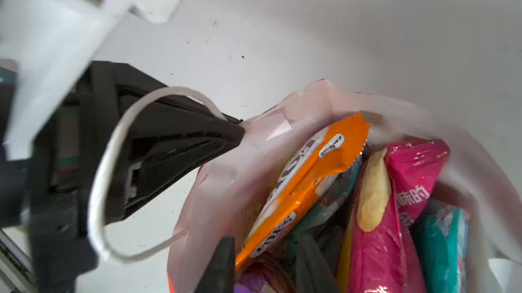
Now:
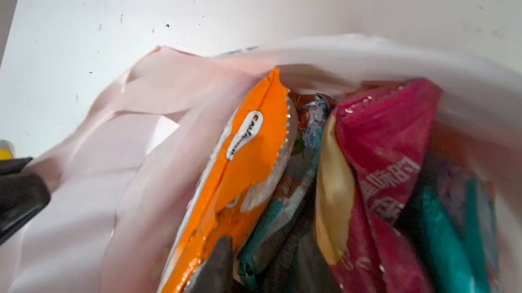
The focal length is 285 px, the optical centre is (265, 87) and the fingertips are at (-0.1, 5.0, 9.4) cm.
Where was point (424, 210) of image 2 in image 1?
[425, 231]
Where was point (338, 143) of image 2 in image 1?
[386, 165]
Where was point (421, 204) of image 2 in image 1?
[423, 227]
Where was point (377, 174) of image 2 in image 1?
[402, 194]
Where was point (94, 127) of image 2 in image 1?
[267, 113]
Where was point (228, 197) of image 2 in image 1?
[318, 177]
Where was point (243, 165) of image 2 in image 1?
[328, 162]
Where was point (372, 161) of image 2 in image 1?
[402, 183]
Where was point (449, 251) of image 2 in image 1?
[437, 253]
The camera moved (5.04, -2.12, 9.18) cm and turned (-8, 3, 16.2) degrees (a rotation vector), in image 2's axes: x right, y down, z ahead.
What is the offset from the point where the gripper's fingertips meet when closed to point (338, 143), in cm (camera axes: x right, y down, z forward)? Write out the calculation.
In image 1: (386, 165)
Lens distortion: small
With the camera's turn undone = (386, 165) rotated by (8, -3, -16.2) degrees = (377, 90)
Parallax in y = 90 - 143 = -53 px
Pixels from centre = 90 - 87 = 3 px
Depth = (focal length * move down - pixels from centre * move ahead) / parallax = (285 * (-2.12) - 3 * 9.18) / (-53) = (-604.2 - 27.54) / (-53) = -631.74 / (-53) = 11.9 cm
Right of the camera = (x - centre x) * depth / focal length = (338 - 265) * 11.9 / 285 = 3.0 cm
Down from the camera = (y - centre y) * depth / focal length = (143 - 87) * 11.9 / 285 = 2.3 cm
Offset = (right, down, depth) - fingertips = (3.0, 2.3, 11.9) - (-0.1, 5.0, 9.4) = (3.1, -2.7, 2.5) cm
Between the fingers? no
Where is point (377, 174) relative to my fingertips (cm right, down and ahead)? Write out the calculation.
In image 1: (402, 194)
Lens distortion: small, but non-square pixels can throw off triangulation
Estimated depth ~ 12.5 cm
Right of the camera ~ 4.9 cm
Down from the camera ~ 3.6 cm
Offset = (right, down, depth) - fingertips = (4.9, 3.6, 12.5) - (-0.1, 5.0, 9.4) = (5.0, -1.4, 3.1) cm
Between the fingers? no
